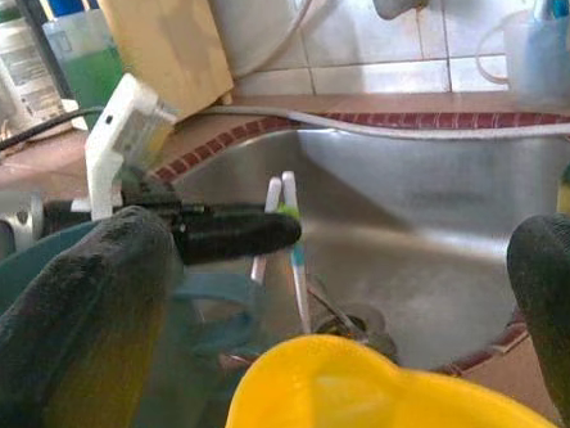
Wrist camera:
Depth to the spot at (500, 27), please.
The spot at (500, 27) sits about 19.4 in away.

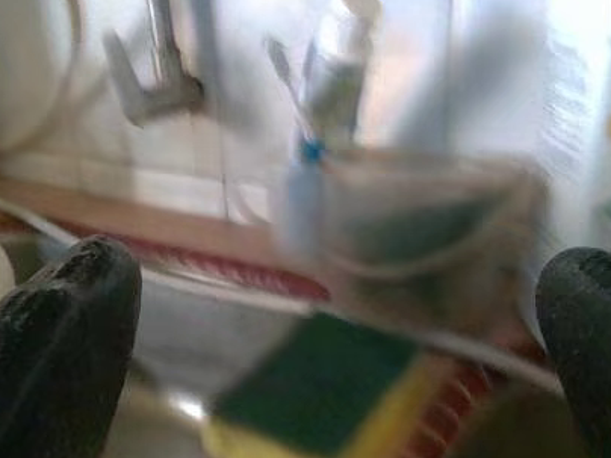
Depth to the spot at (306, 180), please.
The spot at (306, 180) sits about 15.5 in away.

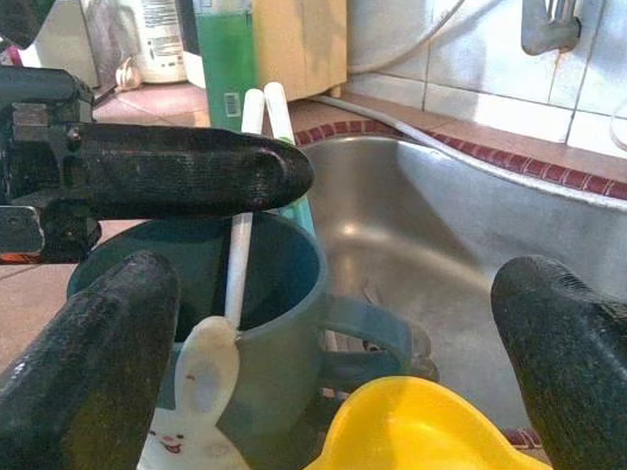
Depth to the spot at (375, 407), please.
The spot at (375, 407) sits about 5.7 in away.

